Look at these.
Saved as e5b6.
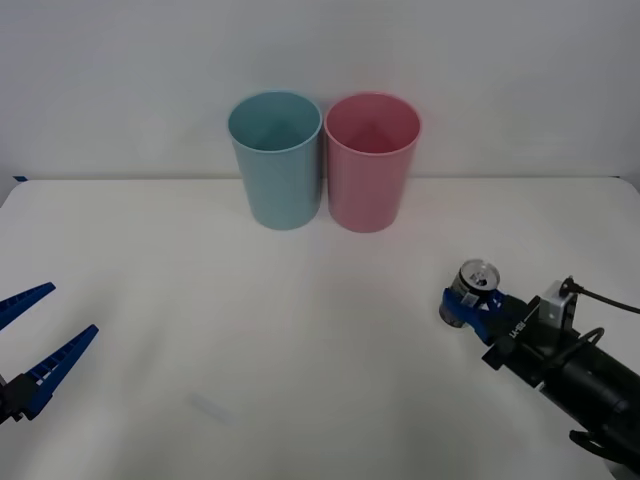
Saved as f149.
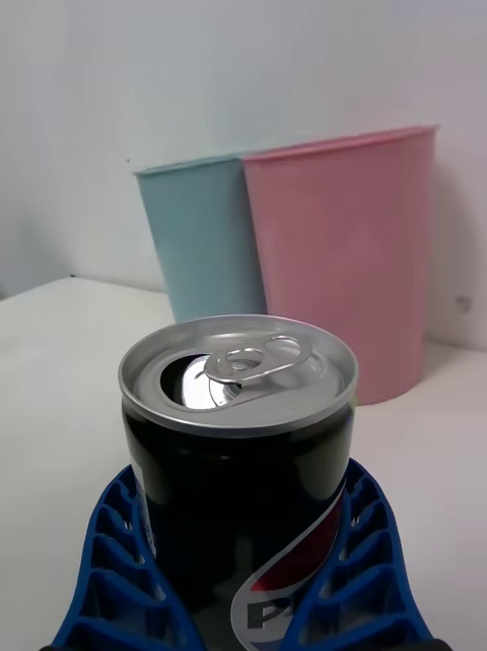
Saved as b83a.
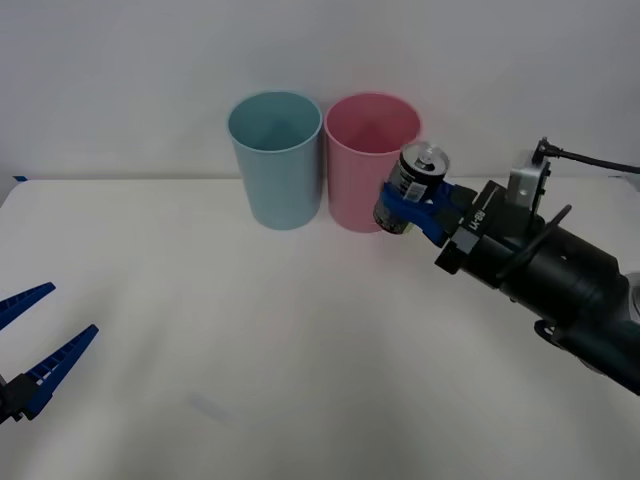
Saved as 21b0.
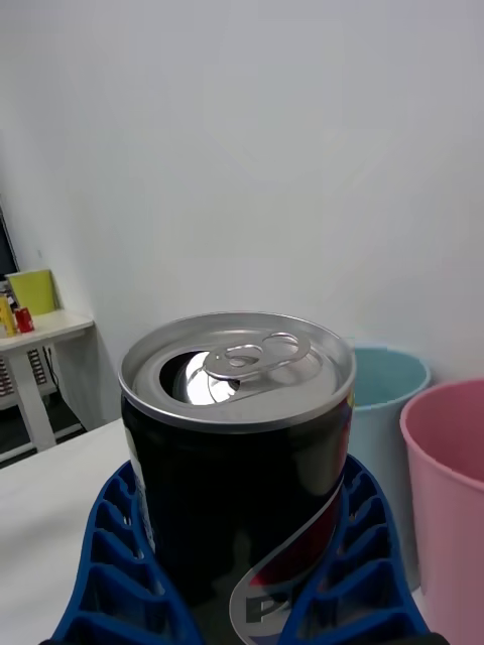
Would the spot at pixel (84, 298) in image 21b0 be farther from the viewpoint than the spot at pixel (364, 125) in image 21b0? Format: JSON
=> {"result": true}
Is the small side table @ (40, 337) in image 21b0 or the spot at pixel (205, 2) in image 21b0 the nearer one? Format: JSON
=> {"result": "spot at pixel (205, 2) in image 21b0"}
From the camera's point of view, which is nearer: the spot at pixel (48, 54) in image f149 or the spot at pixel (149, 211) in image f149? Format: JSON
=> {"result": "spot at pixel (149, 211) in image f149"}
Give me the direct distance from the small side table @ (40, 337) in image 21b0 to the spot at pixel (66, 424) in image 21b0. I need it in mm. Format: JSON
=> {"result_mm": 1467}
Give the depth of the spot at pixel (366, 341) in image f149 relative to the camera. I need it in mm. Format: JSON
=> {"result_mm": 336}
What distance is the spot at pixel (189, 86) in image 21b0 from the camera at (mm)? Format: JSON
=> {"result_mm": 649}
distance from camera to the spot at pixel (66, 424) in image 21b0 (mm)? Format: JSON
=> {"result_mm": 2798}
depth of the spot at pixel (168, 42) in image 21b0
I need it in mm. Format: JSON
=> {"result_mm": 661}
